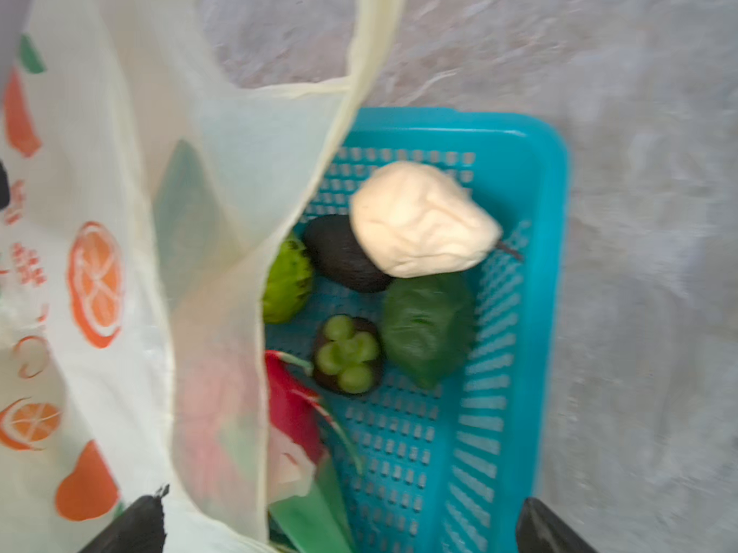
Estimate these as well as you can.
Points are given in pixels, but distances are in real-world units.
Tell me the distance between pixel <649, 94> and pixel <711, 366>.
Answer:
203 mm
Tell me the distance between pixel <698, 544> and pixel <720, 379>.
Answer:
94 mm
Tell me the distance between pixel <674, 223> and pixel <588, 381>.
Answer:
127 mm
quick q: pixel <649, 94> farther from cam than pixel <588, 381>? True or false?
Answer:
True
